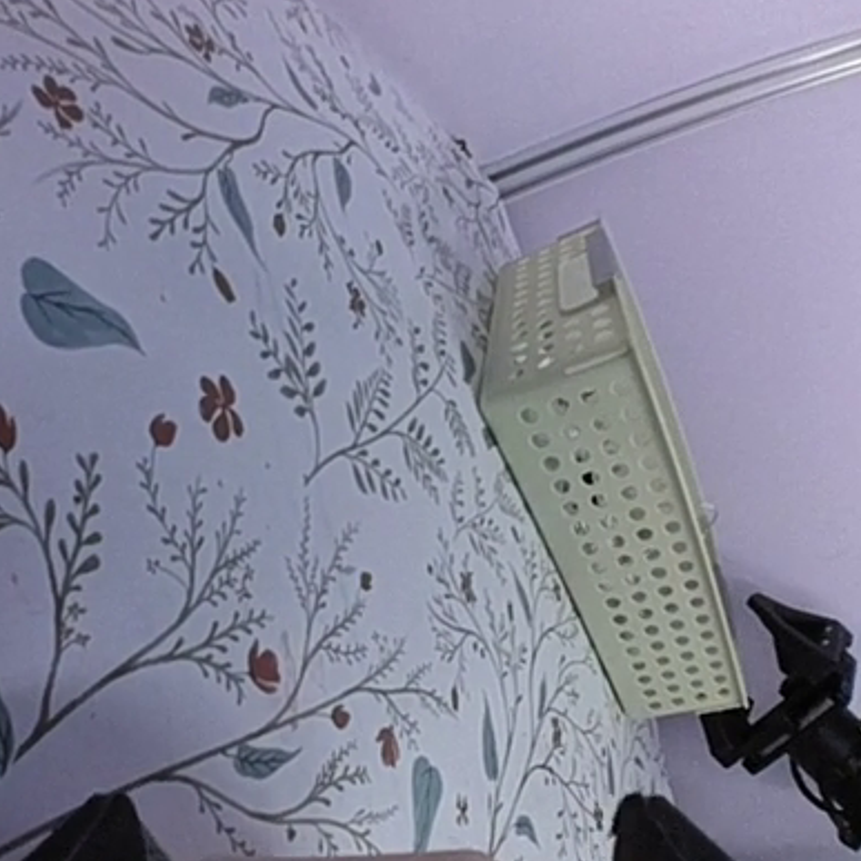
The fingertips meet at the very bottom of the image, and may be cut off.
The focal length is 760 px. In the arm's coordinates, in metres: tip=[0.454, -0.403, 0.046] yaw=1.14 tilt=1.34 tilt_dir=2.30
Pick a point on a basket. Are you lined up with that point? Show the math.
Basket: at (575, 403)
Spot straight below the gripper: (138, 846)
Gap right in the image ≈ 0.180 m
Gap up in the image ≈ 0.214 m
Image right, in the arm's axes = (cos(yaw), sin(yaw)) = (cos(1.14), sin(1.14)) = (0.418, 0.909)
Image up, in the arm's axes = (-sin(yaw), cos(yaw)) = (-0.909, 0.418)
Move = gap right × image right + gap up × image up = 0.180 × (0.418, 0.909) + 0.214 × (-0.909, 0.418) = (-0.119, 0.253) m
New position = tip + move = (0.454, -0.403) + (-0.119, 0.253) = (0.335, -0.150) m
Distance to move = √((-0.119)² + 0.253²) = 0.280 m
Lined up (within 0.02 m)? 0.280 ≥ 0.02, so no
